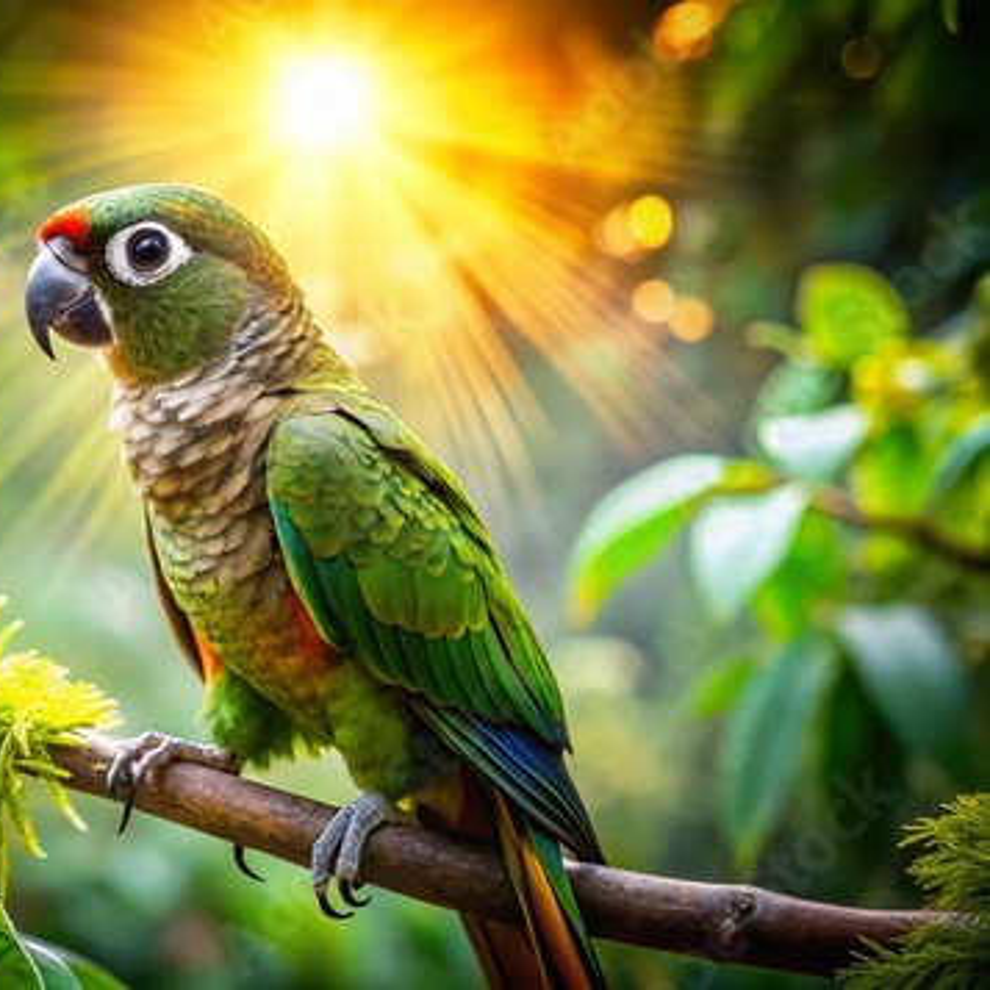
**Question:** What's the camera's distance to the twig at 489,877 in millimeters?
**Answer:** 398 mm

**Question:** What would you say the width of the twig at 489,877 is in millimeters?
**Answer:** 14 mm

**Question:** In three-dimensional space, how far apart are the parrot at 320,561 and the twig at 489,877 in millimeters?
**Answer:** 81 mm

